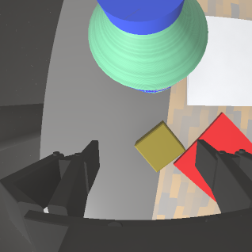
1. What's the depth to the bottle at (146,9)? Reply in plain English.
Judging by eye, the bottle at (146,9) is 5.1 centimeters from the camera.
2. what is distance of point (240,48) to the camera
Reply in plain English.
Point (240,48) is at a depth of 18.0 centimeters.
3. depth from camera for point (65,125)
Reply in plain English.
The estimated depth of point (65,125) from the camera is 23.2 centimeters.
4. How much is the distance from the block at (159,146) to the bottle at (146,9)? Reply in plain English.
The 3D distance between the block at (159,146) and the bottle at (146,9) comes to 15.5 centimeters.
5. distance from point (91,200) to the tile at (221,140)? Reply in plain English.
distance from point (91,200) to the tile at (221,140) is roughly 17.0 centimeters
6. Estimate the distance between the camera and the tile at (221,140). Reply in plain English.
The z-distance from the camera to the tile at (221,140) is 20.0 centimeters.
